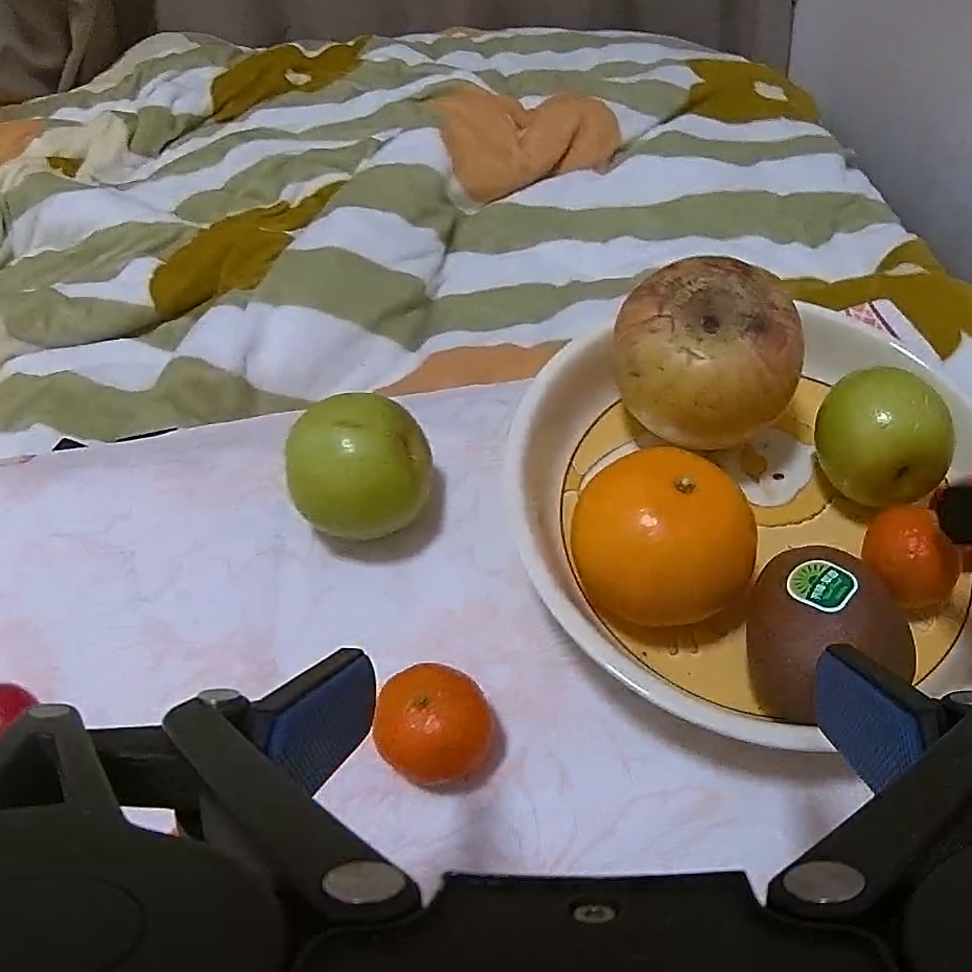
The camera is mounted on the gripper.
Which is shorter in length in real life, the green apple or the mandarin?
mandarin
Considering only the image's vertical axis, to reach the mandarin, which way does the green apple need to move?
down
